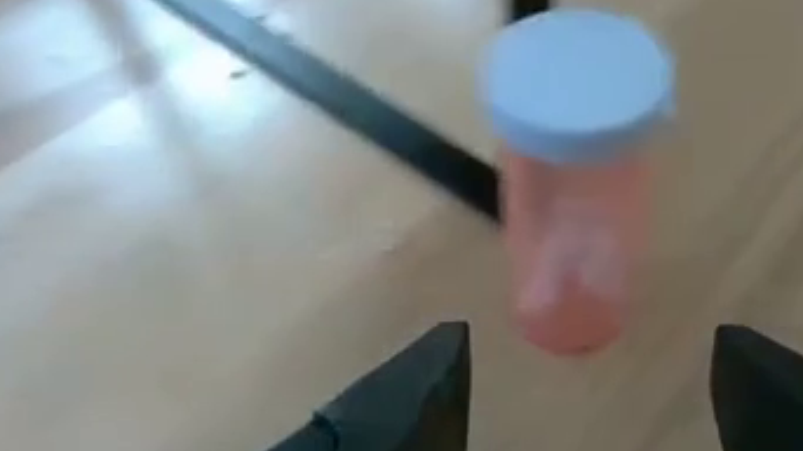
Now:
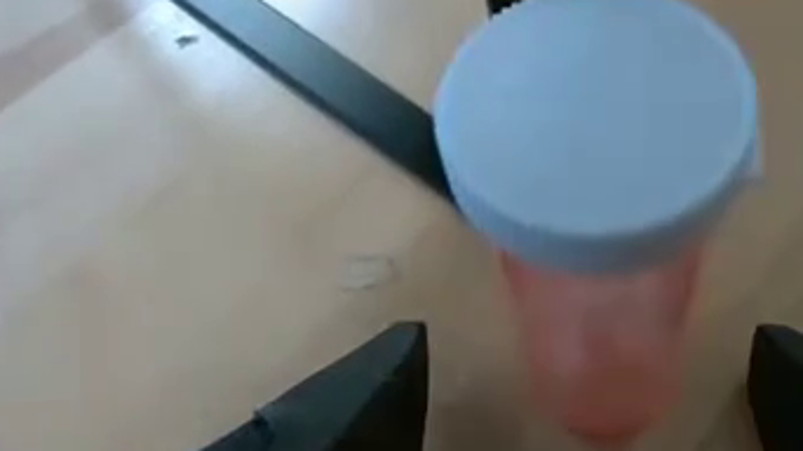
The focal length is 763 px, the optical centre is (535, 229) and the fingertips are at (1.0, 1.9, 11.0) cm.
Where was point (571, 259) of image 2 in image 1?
[560, 149]
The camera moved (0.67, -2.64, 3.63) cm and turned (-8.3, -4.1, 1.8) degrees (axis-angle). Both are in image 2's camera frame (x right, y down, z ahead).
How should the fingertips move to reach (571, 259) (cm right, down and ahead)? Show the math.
Match in image 1: (560, 149)
Lens distortion: small
With the camera's turn undone = (560, 149) rotated by (8.3, 4.1, -1.8) degrees = (612, 32)
Disparity in y = 32 - 259 = -227 px
Pixels from centre = 32 - 229 = -197 px
Depth = (focal length * move down - pixels from centre * move ahead) / disparity = (763 * (-2.64) - (-197) * 3.63) / (-227) = (-2014.32 - (-715.11)) / (-227) = -1299.21 / (-227) = 5.7 cm
Right of the camera = (x - centre x) * depth / focal length = (571 - 535) * 5.7 / 763 = 0.3 cm
Down from the camera = (y - centre y) * depth / focal length = (259 - 229) * 5.7 / 763 = 0.2 cm
From the fingertips = (right, down, depth) - fingertips = (0.3, 0.2, 5.7) - (1.0, 1.9, 11.0) = (-0.7, -1.7, -5.3) cm
Would closing now pinch that exact spot? no
